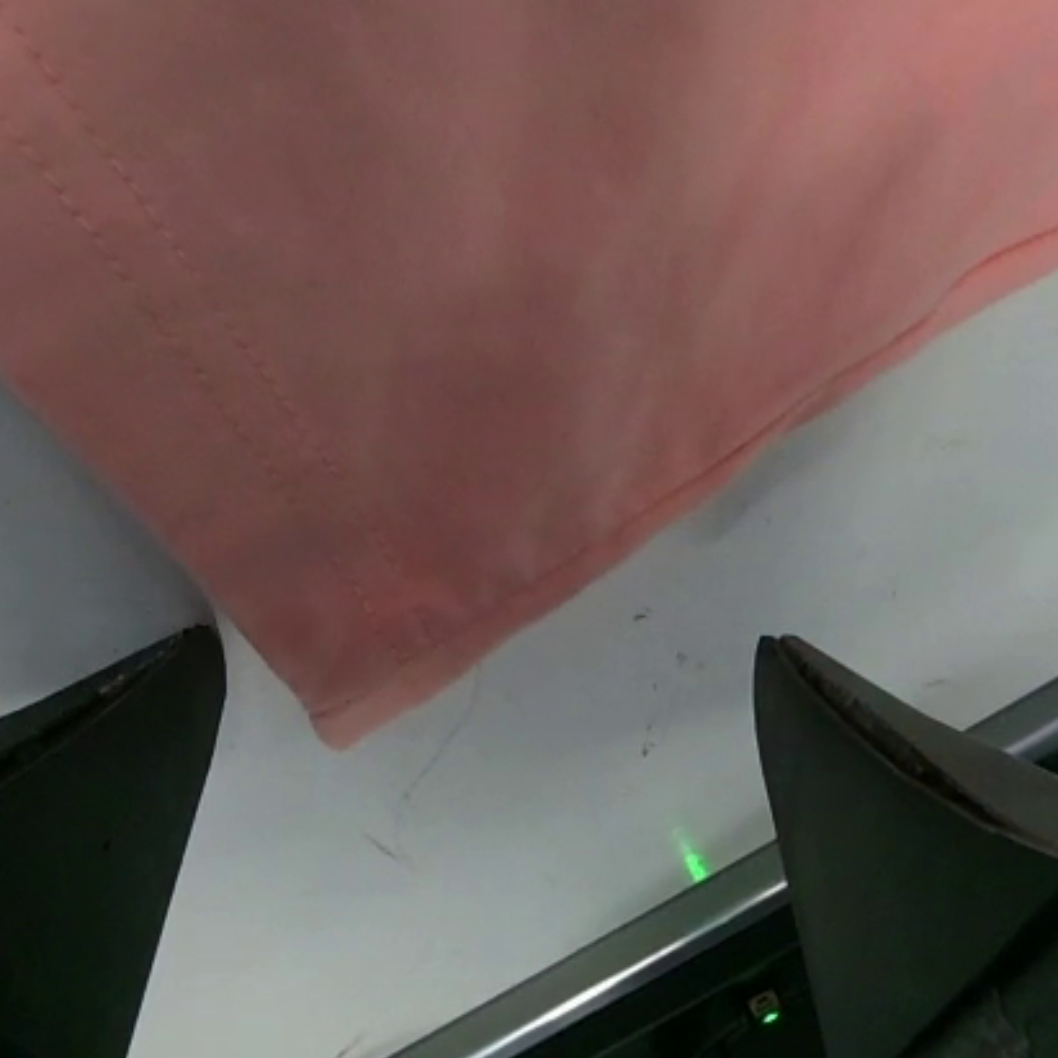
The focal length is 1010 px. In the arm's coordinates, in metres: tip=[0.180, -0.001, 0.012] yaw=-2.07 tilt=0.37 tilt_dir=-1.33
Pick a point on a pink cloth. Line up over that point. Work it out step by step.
Pink cloth: pixel (418, 243)
Going straight down, the gripper lands at: (464, 604)
Gap right in the picture ≈ -0.003 m
Gap up in the picture ≈ 0.059 m
Picture right, in the arm's axes = (cos(yaw), sin(yaw)) = (cos(-2.07), sin(-2.07)) = (-0.479, -0.878)
Picture up, in the arm's axes = (-sin(yaw), cos(yaw)) = (0.878, -0.479)
Move = gap right × picture right + gap up × picture up = -0.003 × (-0.479, -0.878) + 0.059 × (0.878, -0.479) = (0.053, -0.026) m
Target = tip + move = (0.180, -0.001) + (0.053, -0.026) = (0.233, -0.027) m
Length of the move = √(0.053² + (-0.026)²) = 0.059 m
Lined up before the move (within 0.02 m)? 0.059 ≥ 0.02, so no
